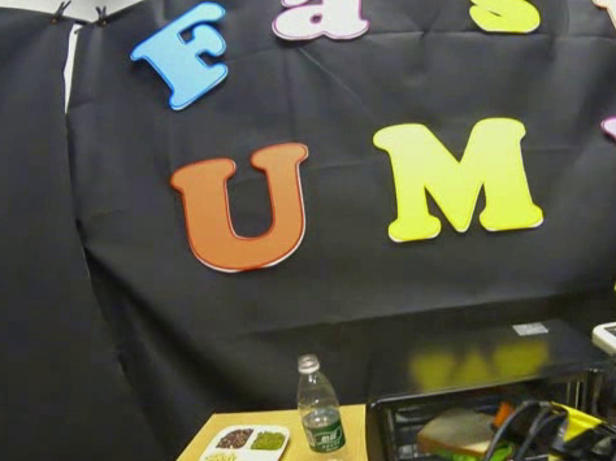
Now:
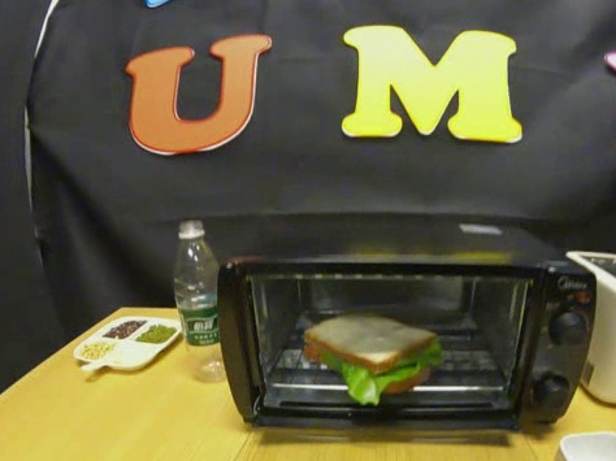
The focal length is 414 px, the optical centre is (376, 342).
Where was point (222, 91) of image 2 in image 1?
[273, 205]
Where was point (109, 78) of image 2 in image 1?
[155, 191]
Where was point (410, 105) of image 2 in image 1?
[444, 205]
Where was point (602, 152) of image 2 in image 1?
[611, 220]
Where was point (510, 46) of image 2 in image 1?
[520, 129]
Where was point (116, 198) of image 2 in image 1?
[189, 312]
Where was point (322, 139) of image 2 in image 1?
[372, 245]
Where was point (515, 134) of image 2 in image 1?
[537, 219]
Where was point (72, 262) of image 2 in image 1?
[152, 376]
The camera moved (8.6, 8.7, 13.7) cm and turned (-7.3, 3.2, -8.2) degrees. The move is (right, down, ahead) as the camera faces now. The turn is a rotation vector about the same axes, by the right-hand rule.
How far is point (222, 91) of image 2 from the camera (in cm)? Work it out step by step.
Same point in image 1: (273, 205)
Lens distortion: too large to triangulate
Estimated depth: about 60.6 cm
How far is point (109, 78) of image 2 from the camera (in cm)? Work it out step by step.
Same point in image 1: (155, 191)
Lens distortion: too large to triangulate
Estimated depth: about 54.1 cm
